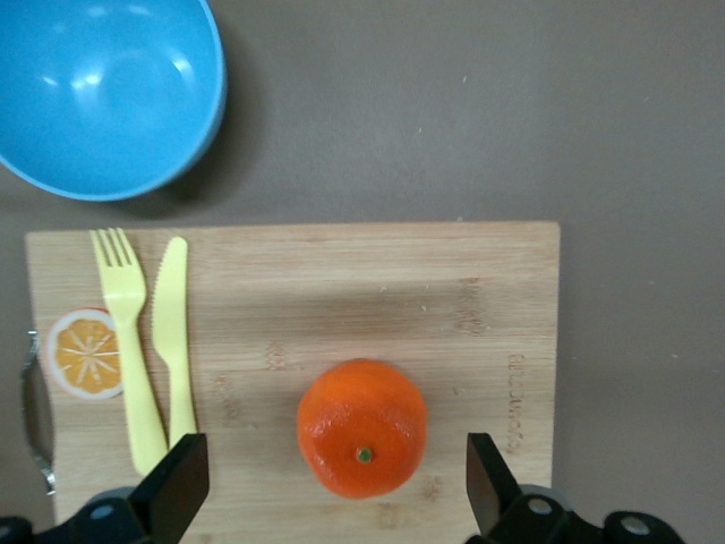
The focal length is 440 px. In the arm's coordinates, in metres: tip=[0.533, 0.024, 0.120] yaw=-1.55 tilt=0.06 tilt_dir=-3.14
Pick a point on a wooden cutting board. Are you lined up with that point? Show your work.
Wooden cutting board: at (453, 295)
Going straight down, the gripper lands at: (348, 358)
Gap right in the picture ≈ 0.066 m
Gap up in the picture ≈ 0.033 m
Picture right, in the arm's axes = (cos(yaw), sin(yaw)) = (cos(-1.55), sin(-1.55)) = (0.021, -1.000)
Picture up, in the arm's axes = (-sin(yaw), cos(yaw)) = (1.000, 0.021)
Move = gap right × picture right + gap up × picture up = 0.066 × (0.021, -1.000) + 0.033 × (1.000, 0.021) = (0.034, -0.065) m
Goal = tip + move = (0.533, 0.024) + (0.034, -0.065) = (0.567, -0.041) m
Length of the move = √(0.034² + (-0.065)²) = 0.073 m
Lined up (within 0.02 m)? 0.073 ≥ 0.02, so no
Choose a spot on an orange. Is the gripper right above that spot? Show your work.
Orange: at (363, 428)
Going straight down, the gripper lands at: (348, 358)
Gap right in the picture ≈ 0.008 m
Gap up in the picture ≈ -0.026 m
Picture right, in the arm's axes = (cos(yaw), sin(yaw)) = (cos(-1.55), sin(-1.55)) = (0.021, -1.000)
Picture up, in the arm's axes = (-sin(yaw), cos(yaw)) = (1.000, 0.021)
Move = gap right × picture right + gap up × picture up = 0.008 × (0.021, -1.000) + (-0.026) × (1.000, 0.021) = (-0.026, -0.009) m
Goal = tip + move = (0.533, 0.024) + (-0.026, -0.009) = (0.507, 0.015) m
Length of the move = √((-0.026)² + (-0.009)²) = 0.028 m
Lined up (within 0.02 m)? 0.028 ≥ 0.02, so no
